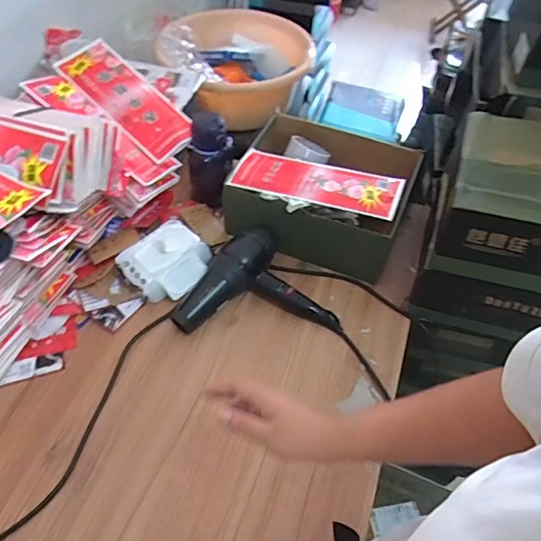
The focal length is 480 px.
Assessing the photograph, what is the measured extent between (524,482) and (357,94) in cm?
193.3

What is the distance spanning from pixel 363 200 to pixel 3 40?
2.695 feet

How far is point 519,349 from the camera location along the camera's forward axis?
356mm

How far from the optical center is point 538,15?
846 millimetres

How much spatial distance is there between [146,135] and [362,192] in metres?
0.429

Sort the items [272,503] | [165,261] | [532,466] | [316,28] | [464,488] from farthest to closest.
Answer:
[316,28] > [165,261] > [272,503] > [464,488] > [532,466]

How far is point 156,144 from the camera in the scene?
94.3cm

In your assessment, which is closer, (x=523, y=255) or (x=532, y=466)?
(x=532, y=466)

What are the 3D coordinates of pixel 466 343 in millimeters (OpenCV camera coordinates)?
(358, 135, 885)

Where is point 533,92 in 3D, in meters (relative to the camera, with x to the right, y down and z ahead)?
(0.452, -0.305, 0.852)

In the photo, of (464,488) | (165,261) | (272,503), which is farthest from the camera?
(165,261)

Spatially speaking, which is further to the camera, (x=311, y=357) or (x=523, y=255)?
(x=311, y=357)

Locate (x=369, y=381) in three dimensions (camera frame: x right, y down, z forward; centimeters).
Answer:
(16.3, 18.2, 78.7)

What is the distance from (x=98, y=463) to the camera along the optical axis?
2.251 feet

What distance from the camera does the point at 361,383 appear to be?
2.581 feet

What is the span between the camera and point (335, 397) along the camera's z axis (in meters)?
0.777

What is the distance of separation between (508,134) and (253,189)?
1.394 ft

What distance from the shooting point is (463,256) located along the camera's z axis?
72.4 cm

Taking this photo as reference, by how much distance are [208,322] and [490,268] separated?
0.456 meters

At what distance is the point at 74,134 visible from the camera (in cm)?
76.7

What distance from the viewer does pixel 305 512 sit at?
0.643m

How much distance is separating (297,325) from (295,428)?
41.1cm

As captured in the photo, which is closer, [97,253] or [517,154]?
[517,154]
